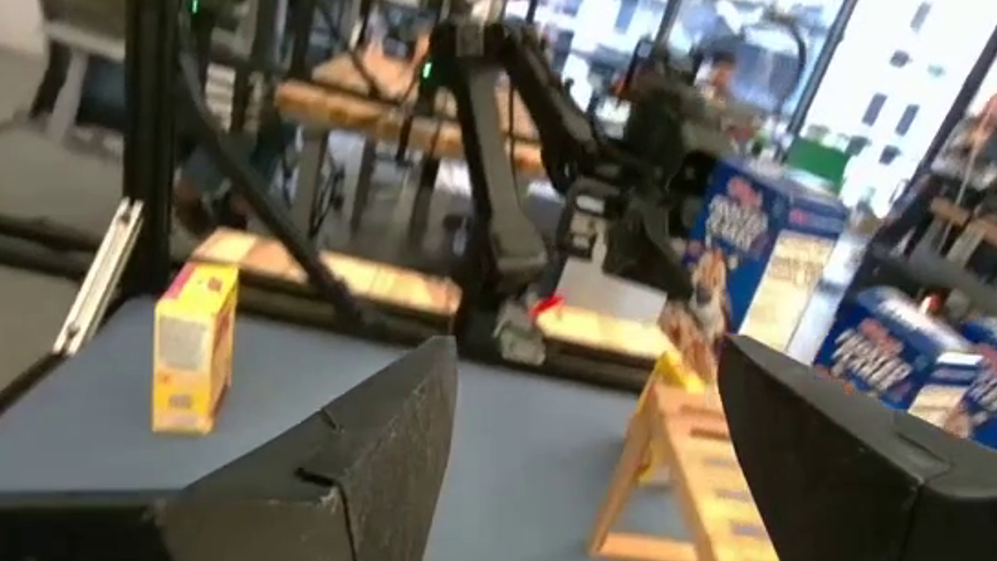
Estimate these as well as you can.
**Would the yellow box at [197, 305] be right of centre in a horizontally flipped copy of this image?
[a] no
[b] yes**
[b] yes

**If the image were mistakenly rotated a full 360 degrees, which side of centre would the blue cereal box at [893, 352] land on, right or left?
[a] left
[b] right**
[b] right

